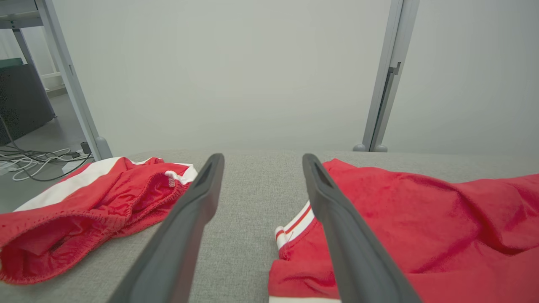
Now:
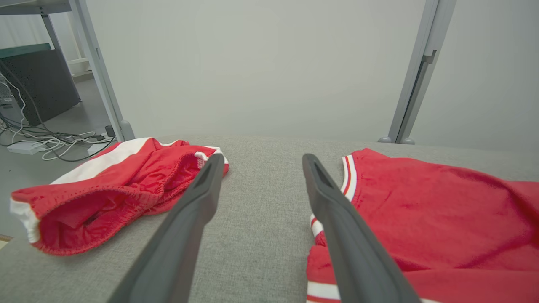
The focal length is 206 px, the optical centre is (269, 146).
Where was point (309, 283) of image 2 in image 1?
[270, 297]
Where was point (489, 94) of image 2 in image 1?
[451, 101]
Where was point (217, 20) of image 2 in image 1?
[191, 36]
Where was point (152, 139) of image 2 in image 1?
[124, 159]
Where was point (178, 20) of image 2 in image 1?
[153, 37]
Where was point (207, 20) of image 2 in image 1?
[182, 36]
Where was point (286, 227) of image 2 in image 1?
[254, 242]
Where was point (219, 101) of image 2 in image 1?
[197, 115]
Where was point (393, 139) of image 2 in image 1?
[367, 146]
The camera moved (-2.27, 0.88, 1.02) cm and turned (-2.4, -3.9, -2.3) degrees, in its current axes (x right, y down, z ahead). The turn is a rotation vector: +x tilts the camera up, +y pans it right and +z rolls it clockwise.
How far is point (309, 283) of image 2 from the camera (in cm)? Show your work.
Same point in image 1: (270, 297)
Lens distortion: small
With the camera's turn undone = (270, 297) rotated by (2.4, 3.9, 2.3) degrees = (278, 285)
Disparity in x = 278 - 309 = -31 px
Pixels from centre = 278 - 269 = 9 px
Depth = (focal length * move right - pixels from centre * move ahead) / disparity = (206 * (-2.27) - 9 * 1.02) / (-31) = (-467.62 - 9.18) / (-31) = -476.8 / (-31) = 15.4 cm
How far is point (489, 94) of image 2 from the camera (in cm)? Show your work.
Same point in image 1: (451, 101)
Lens distortion: too large to triangulate
Depth by eye: about 55.1 cm
